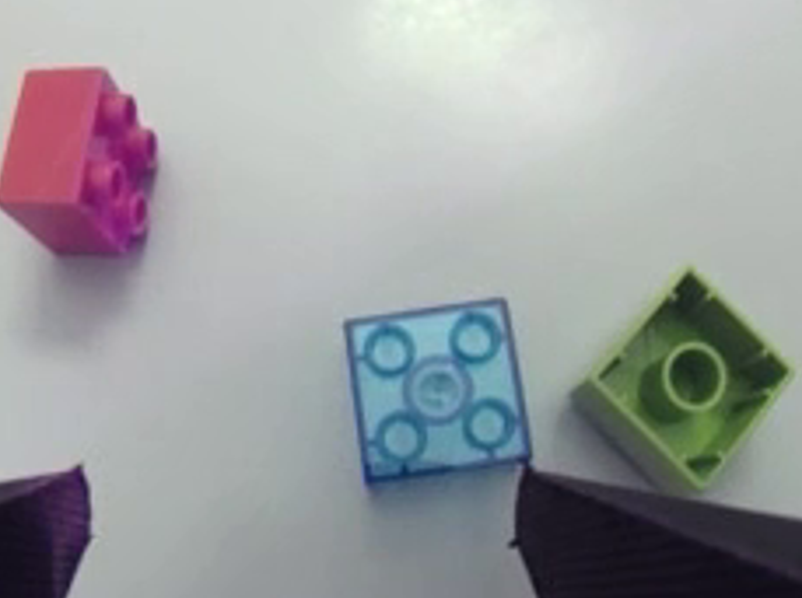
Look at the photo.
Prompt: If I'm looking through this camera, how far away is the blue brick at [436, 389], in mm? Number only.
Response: 144

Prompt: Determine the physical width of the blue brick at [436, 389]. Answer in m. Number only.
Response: 0.031

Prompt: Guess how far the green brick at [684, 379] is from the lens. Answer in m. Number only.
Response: 0.142

